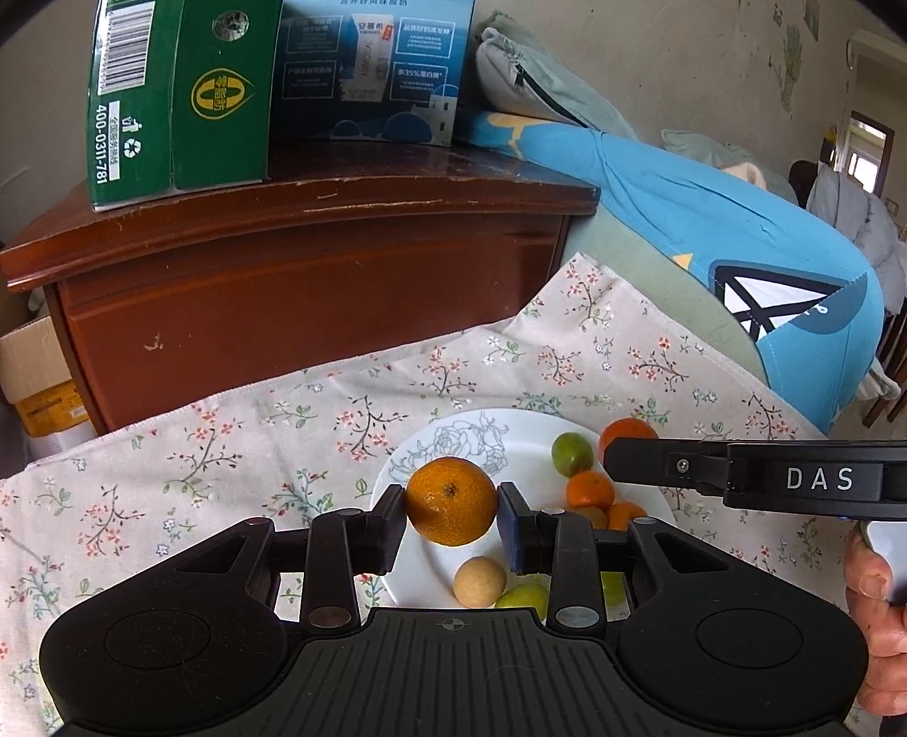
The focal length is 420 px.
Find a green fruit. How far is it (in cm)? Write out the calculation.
Pixel: (571, 451)
Edge pixels: (553, 461), (591, 445)
Apparent size = sqrt((591 - 553)^2 + (461 - 445)^2) = 41 px
True size: about 2.9 cm
Depth = focal length * true size / apparent size = 420 * 2.9 / 41 = 29.7 cm
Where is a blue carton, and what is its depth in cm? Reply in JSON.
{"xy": [360, 70], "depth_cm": 38.5}
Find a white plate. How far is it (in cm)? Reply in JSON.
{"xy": [505, 441], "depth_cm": 31.3}
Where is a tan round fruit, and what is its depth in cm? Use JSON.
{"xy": [480, 581], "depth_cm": 20.3}
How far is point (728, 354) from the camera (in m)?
0.306
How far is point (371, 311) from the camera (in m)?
0.337
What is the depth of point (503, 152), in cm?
46.9
